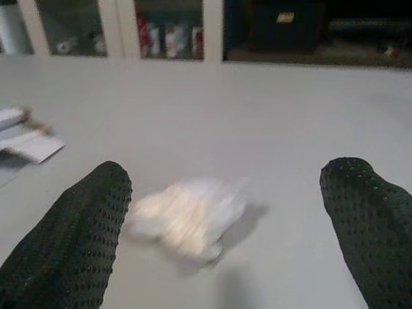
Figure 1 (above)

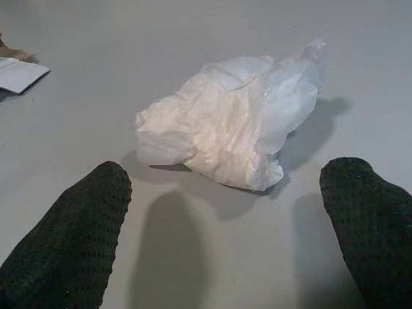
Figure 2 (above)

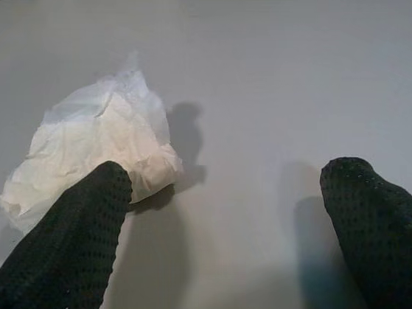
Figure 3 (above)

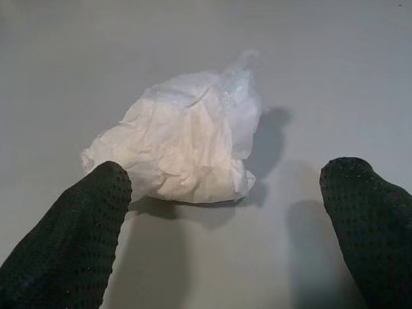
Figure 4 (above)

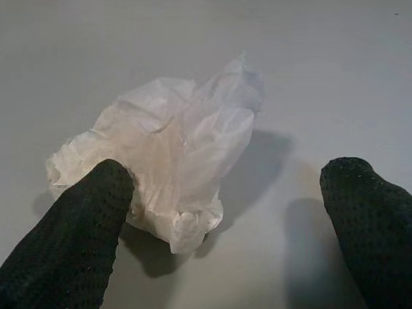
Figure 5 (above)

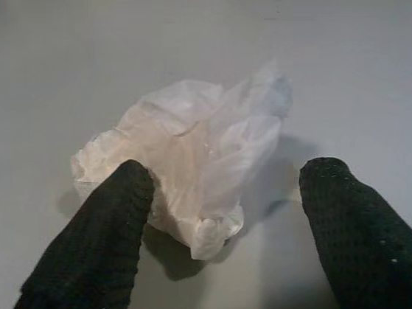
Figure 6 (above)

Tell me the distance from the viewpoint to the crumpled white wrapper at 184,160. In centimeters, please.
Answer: around 9.9 cm
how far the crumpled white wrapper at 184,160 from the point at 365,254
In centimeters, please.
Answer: around 5.8 cm
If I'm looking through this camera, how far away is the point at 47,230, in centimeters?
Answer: around 11.7 cm
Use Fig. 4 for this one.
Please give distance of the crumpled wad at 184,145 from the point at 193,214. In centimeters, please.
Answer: around 3.1 cm
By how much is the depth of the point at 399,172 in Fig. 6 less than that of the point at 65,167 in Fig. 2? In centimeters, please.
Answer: 2.9 cm
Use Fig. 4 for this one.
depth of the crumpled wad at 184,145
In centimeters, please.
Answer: around 10.8 cm
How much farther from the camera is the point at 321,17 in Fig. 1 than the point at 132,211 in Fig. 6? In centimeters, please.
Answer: 83.1 cm
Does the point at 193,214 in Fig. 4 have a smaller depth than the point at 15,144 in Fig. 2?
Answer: yes
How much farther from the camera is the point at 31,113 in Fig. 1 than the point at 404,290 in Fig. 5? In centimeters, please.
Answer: 26.3 cm
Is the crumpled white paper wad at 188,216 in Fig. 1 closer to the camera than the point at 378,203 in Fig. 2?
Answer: no
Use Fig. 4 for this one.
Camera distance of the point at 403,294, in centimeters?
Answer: around 6.3 cm
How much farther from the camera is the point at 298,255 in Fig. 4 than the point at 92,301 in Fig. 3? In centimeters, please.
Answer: 3.4 cm
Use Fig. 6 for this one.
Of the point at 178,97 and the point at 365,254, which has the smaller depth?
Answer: the point at 365,254
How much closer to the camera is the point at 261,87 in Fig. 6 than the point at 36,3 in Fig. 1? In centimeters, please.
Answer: 88.4 cm
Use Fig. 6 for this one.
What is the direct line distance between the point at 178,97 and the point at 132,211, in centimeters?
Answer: around 5.0 cm
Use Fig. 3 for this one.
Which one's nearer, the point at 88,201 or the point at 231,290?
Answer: the point at 88,201
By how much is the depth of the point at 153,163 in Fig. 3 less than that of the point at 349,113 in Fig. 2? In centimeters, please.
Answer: 3.6 cm
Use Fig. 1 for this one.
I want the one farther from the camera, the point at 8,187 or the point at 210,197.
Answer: the point at 8,187
